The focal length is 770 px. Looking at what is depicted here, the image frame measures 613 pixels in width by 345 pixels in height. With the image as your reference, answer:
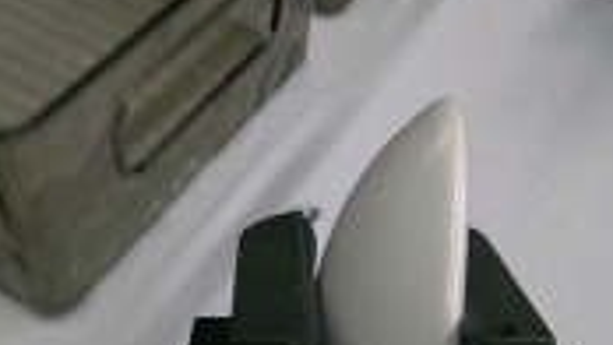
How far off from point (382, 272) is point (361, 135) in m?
0.20

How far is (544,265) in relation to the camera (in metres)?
0.25

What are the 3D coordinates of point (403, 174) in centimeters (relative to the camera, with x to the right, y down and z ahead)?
(1.1, 0.0, 8.7)

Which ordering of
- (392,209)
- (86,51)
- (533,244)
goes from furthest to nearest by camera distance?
(86,51) → (533,244) → (392,209)

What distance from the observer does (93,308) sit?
0.22 m

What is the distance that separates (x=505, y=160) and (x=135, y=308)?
0.14 metres

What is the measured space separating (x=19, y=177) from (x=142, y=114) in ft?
0.17

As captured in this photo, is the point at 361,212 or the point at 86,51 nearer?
the point at 361,212

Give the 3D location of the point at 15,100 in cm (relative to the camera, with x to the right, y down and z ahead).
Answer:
(-10.5, -2.6, 27.7)

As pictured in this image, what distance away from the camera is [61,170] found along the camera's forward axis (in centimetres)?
18.6

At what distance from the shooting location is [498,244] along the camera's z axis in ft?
0.84

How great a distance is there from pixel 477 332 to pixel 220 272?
0.17 m

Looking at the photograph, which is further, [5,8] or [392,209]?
[5,8]

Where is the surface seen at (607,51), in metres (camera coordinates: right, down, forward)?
(0.127, -0.051, 0.330)

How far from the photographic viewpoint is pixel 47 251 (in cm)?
19.7

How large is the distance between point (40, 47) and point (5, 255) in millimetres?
122

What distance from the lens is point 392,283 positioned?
8.2 cm

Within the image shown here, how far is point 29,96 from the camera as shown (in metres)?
0.28

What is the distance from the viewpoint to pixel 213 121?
25.1 cm

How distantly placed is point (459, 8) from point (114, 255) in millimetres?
193

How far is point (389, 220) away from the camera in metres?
0.09

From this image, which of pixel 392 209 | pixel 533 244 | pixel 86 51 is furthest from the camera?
pixel 86 51

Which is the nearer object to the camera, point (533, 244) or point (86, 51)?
point (533, 244)
